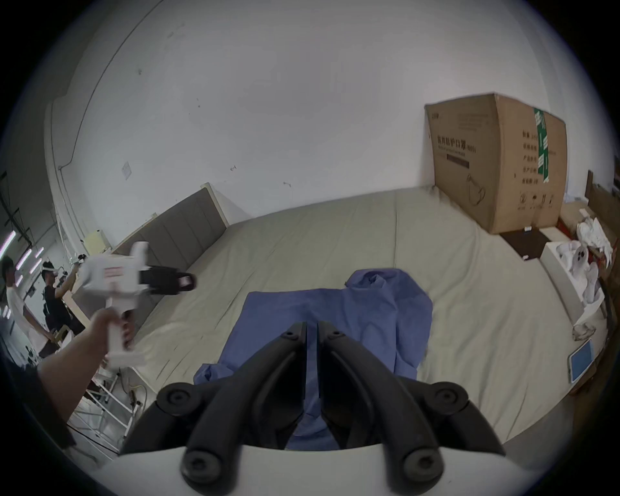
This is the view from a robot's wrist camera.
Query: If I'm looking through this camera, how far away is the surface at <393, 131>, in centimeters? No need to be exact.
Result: 82 cm from the camera.
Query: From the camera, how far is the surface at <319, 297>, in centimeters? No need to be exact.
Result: I'd estimate 48 cm.
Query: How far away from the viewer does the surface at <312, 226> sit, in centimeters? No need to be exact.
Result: Close to 87 cm.
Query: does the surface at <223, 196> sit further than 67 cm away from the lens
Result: yes
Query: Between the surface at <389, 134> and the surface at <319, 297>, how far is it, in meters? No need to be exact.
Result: Looks like 0.95 m.
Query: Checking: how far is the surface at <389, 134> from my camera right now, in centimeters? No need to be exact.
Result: 83 cm from the camera.
